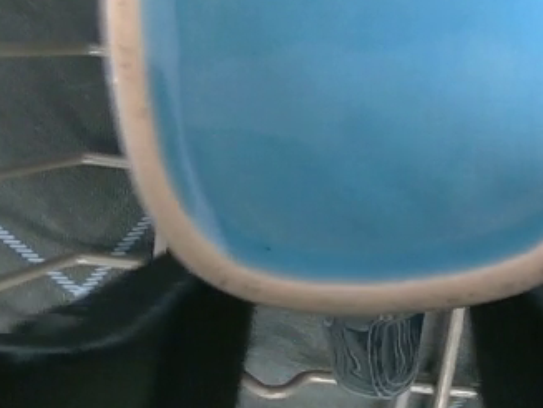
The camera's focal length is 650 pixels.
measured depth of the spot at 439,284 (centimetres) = 8
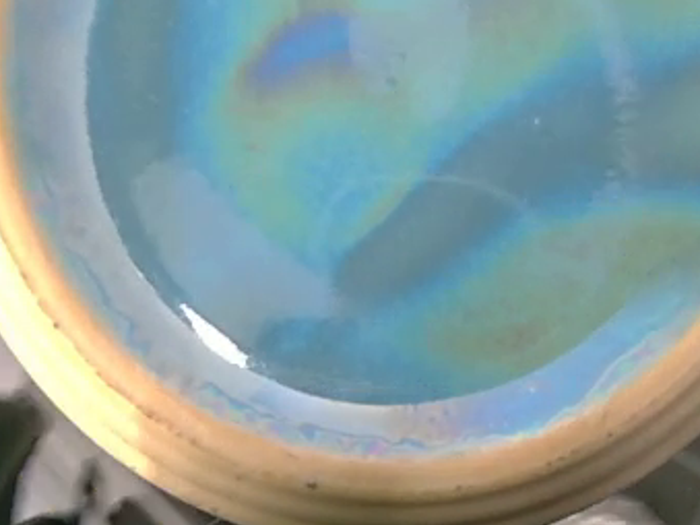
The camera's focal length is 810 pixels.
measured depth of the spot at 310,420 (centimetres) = 7
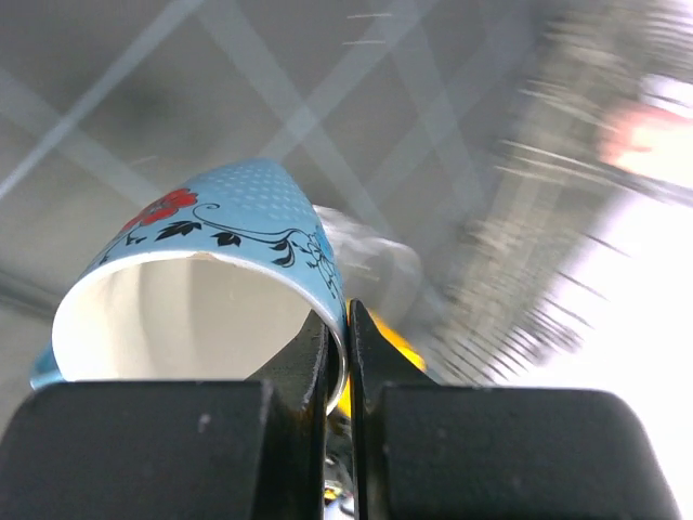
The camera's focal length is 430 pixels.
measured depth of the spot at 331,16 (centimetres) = 30
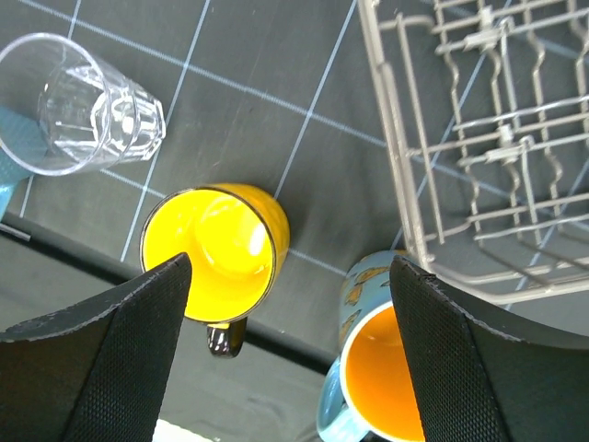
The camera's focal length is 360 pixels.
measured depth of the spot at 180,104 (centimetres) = 30
